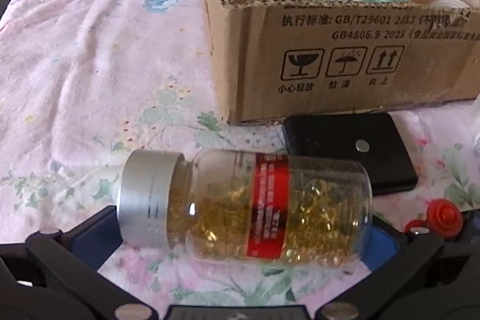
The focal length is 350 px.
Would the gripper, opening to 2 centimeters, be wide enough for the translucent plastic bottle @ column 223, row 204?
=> No.
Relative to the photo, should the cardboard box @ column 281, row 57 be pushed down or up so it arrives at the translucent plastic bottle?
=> Down.
